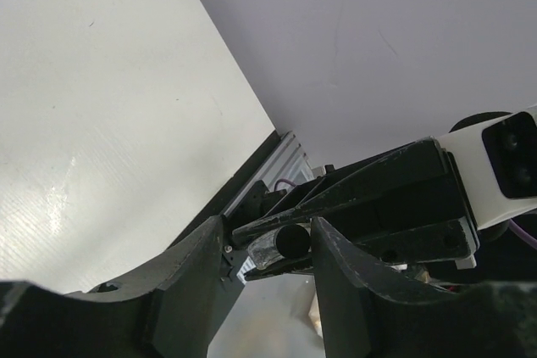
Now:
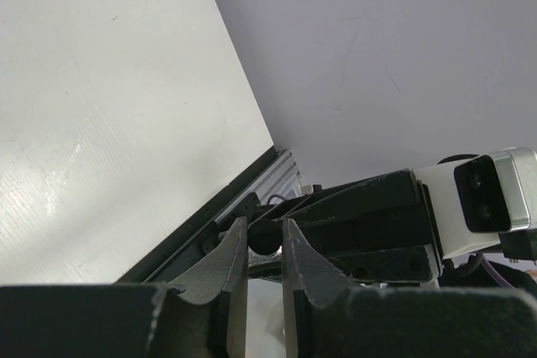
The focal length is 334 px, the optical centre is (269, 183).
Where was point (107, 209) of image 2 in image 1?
[112, 218]
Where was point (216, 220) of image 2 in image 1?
[225, 213]
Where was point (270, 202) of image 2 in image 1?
[277, 187]
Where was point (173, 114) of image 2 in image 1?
[166, 113]
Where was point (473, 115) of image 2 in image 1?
[479, 68]
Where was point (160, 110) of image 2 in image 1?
[152, 111]
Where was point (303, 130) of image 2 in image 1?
[303, 109]
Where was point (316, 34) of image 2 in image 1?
[302, 8]
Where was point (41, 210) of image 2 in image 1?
[45, 228]
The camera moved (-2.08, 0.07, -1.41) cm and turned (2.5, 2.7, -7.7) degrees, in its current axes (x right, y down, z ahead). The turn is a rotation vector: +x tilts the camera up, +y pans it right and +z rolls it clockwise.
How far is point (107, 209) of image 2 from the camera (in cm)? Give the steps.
Match in image 1: (112, 218)
Lens distortion: small
With the camera's turn undone = (112, 218) rotated by (-2.5, -2.7, 7.7) degrees = (87, 211)
Parallax in x = 87 - 107 = -20 px
Pixels from centre = 87 - 269 = -182 px
Depth = (focal length * move right - pixels from centre * move ahead) / parallax = (334 * (-2.08) - (-182) * (-1.41)) / (-20) = (-694.72 - 256.62) / (-20) = -951.34 / (-20) = 47.6 cm
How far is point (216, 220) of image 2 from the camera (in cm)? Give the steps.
Match in image 1: (225, 213)
Lens distortion: small
With the camera's turn undone = (225, 213) rotated by (-2.5, -2.7, 7.7) degrees = (204, 221)
Parallax in x = 204 - 216 = -12 px
Pixels from centre = 204 - 269 = -65 px
Depth = (focal length * move right - pixels from centre * move ahead) / parallax = (334 * (-2.08) - (-65) * (-1.41)) / (-12) = (-694.72 - 91.65) / (-12) = -786.37 / (-12) = 65.5 cm
